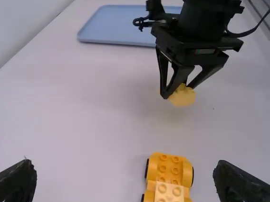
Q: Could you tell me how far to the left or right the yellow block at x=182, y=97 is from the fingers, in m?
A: 0.09 m right
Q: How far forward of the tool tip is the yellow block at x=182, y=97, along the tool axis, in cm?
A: 18 cm
